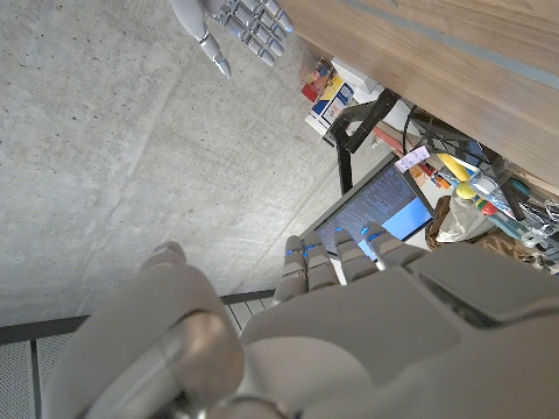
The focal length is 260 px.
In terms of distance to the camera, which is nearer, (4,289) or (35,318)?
(4,289)

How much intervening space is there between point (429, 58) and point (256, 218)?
134.6 cm

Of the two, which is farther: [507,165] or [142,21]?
[142,21]

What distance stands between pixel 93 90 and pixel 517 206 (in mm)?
1160

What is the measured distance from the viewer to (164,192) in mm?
1151

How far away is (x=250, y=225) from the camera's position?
5.548 ft

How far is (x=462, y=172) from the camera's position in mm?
843

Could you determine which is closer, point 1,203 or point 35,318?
point 1,203

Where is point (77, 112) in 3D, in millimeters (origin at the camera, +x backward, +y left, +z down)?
(-787, 621, -272)

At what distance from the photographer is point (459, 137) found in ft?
2.086

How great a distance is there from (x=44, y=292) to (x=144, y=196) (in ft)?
1.967

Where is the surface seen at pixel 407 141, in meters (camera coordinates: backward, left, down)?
(-1.011, -0.484, -0.236)

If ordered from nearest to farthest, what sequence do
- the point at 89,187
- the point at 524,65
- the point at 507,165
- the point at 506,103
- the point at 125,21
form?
the point at 524,65, the point at 506,103, the point at 507,165, the point at 125,21, the point at 89,187

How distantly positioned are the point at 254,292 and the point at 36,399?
5.190ft

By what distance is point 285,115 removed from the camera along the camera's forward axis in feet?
4.200

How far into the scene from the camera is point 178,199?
121.8 centimetres

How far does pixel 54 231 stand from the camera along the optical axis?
0.962m

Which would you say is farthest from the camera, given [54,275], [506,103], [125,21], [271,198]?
[271,198]

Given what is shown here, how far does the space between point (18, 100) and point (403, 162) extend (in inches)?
41.29

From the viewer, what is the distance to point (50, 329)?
1.172 metres

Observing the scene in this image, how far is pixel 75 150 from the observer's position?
0.844 meters

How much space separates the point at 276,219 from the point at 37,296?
4.272 feet

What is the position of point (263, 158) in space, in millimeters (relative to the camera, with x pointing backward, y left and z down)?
(-1375, 86, -243)
